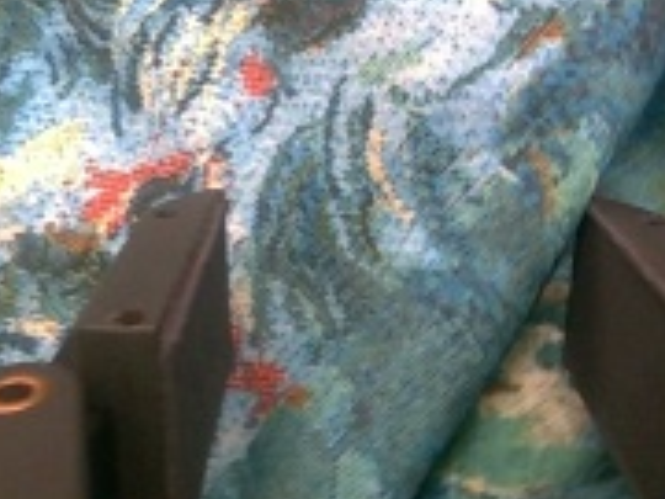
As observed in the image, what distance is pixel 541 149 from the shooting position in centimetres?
9.9

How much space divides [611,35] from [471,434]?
5.5 cm

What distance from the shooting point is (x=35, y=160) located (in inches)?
4.33

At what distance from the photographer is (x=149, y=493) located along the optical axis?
0.078m

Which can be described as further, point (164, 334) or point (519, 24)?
point (519, 24)

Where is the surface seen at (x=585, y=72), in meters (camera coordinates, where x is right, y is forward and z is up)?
(0.032, 0.101, 0.023)

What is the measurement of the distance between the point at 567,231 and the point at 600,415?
0.022 m

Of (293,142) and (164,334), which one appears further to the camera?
(293,142)

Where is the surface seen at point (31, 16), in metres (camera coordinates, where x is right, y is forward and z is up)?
(-0.048, 0.126, 0.037)

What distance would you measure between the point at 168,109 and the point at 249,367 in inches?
1.53

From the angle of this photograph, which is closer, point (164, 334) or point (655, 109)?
point (164, 334)

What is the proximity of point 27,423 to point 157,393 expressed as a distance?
0.012 meters

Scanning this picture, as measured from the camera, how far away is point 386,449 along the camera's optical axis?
89 millimetres

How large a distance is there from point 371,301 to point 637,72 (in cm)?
4.5

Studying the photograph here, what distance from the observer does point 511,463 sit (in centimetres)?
9.0

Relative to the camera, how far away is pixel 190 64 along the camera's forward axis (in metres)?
0.114

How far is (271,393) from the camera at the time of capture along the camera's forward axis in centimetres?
9.3

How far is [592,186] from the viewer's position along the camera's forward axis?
98mm

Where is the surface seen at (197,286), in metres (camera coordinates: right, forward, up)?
(-0.014, 0.083, -0.004)

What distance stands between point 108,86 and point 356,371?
0.182 feet

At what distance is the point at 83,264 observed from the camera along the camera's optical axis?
99 millimetres
